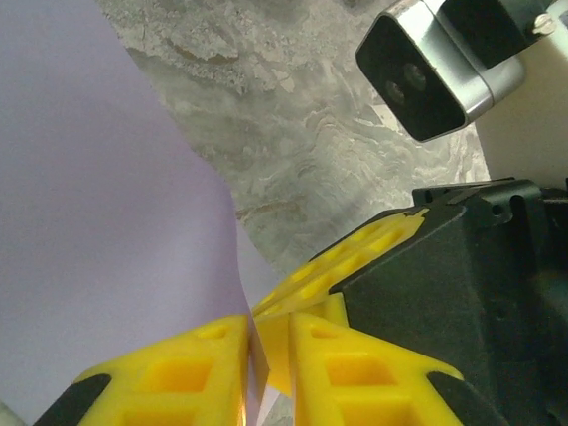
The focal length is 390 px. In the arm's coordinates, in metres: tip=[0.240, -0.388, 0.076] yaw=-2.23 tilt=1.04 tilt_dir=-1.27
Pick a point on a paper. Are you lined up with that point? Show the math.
Paper: pixel (87, 229)
Going straight down, the gripper lands at: (148, 331)
Error right in the image ≈ -0.025 m
Error up in the image ≈ 0.031 m
Image right, in the arm's axes = (cos(yaw), sin(yaw)) = (cos(-2.23), sin(-2.23)) = (-0.612, -0.790)
Image up, in the arm's axes = (-sin(yaw), cos(yaw)) = (0.790, -0.612)
Move = error right × image right + error up × image up = -0.025 × (-0.612, -0.790) + 0.031 × (0.790, -0.612) = (0.040, 0.001) m
Target = tip + move = (0.240, -0.388) + (0.040, 0.001) = (0.280, -0.387) m
Distance to move = √(0.040² + 0.001²) = 0.040 m
Lined up (within 0.02 m)? 0.040 ≥ 0.02, so no
